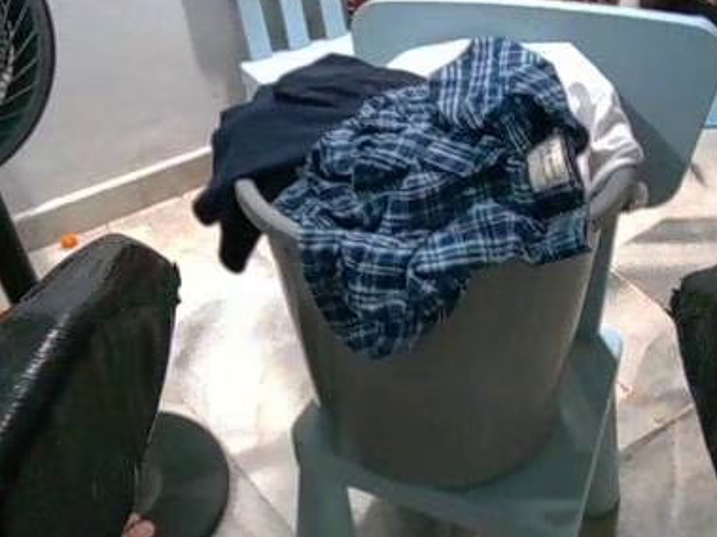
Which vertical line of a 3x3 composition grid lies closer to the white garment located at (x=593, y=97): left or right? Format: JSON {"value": "right"}
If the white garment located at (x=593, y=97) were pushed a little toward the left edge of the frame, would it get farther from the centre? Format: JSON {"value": "no"}
